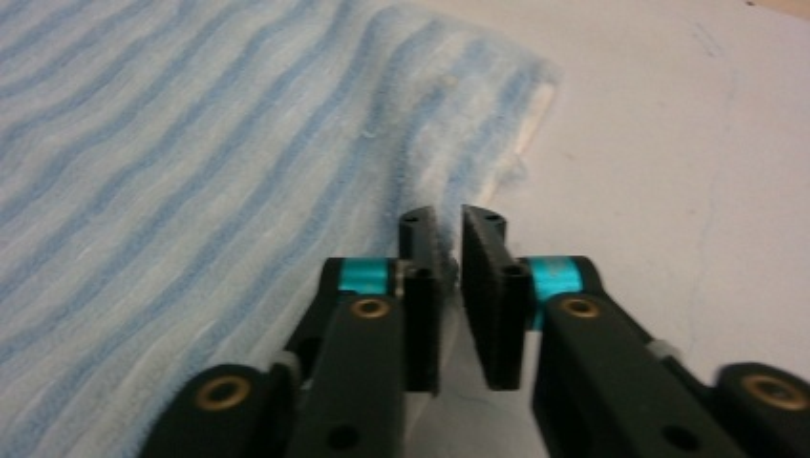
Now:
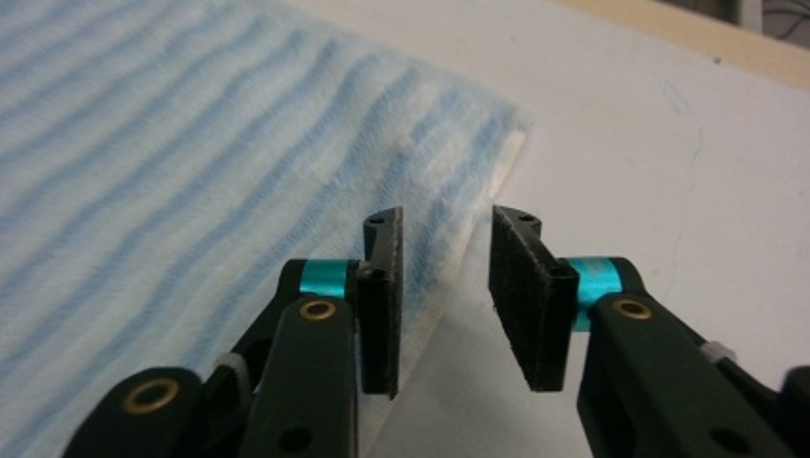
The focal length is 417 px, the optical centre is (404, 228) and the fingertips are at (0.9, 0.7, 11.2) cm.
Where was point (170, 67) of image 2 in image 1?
[186, 28]
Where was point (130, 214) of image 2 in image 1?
[165, 180]
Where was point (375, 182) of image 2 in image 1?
[403, 131]
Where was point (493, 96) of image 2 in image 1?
[521, 49]
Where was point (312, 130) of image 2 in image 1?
[338, 86]
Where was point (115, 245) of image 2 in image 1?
[153, 211]
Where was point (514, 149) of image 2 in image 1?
[543, 102]
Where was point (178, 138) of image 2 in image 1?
[203, 100]
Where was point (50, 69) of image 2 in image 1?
[65, 36]
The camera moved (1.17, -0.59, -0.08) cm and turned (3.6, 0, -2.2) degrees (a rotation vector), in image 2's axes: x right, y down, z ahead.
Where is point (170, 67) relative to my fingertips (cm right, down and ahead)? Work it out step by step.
Match in image 1: (186, 28)
Lens distortion: small
Without the rotation = (186, 28) rotated by (-3.6, 0, 2.2) degrees = (199, 51)
Parallax in x = 199 - 170 = 29 px
Pixels from centre = 199 - 404 = -205 px
Depth = (focal length * move right - pixels from centre * move ahead) / parallax = (417 * 1.17 - (-205) * (-0.08)) / 29 = (487.89 - 16.4) / 29 = 471.49 / 29 = 16.3 cm
Right of the camera = (x - centre x) * depth / focal length = (170 - 404) * 16.3 / 417 = -9.1 cm
Down from the camera = (y - centre y) * depth / focal length = (67 - 228) * 16.3 / 417 = -6.3 cm
Offset = (right, down, depth) - fingertips = (-9.1, -6.3, 16.3) - (0.9, 0.7, 11.2) = (-10.0, -7.0, 5.1) cm
Is that point where the fingertips would close? no
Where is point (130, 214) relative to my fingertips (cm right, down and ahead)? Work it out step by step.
Match in image 1: (165, 180)
Lens distortion: small
Without the rotation = (165, 180) rotated by (-3.6, 0, 2.2) degrees = (168, 197)
Parallax in x = 168 - 130 = 38 px
Pixels from centre = 168 - 404 = -236 px
Depth = (focal length * move right - pixels from centre * move ahead) / parallax = (417 * 1.17 - (-236) * (-0.08)) / 38 = (487.89 - 18.88) / 38 = 469.01 / 38 = 12.3 cm
Right of the camera = (x - centre x) * depth / focal length = (130 - 404) * 12.3 / 417 = -8.1 cm
Down from the camera = (y - centre y) * depth / focal length = (214 - 228) * 12.3 / 417 = -0.4 cm
Offset = (right, down, depth) - fingertips = (-8.1, -0.4, 12.3) - (0.9, 0.7, 11.2) = (-9.0, -1.1, 1.1) cm
Is that point where the fingertips would close? no
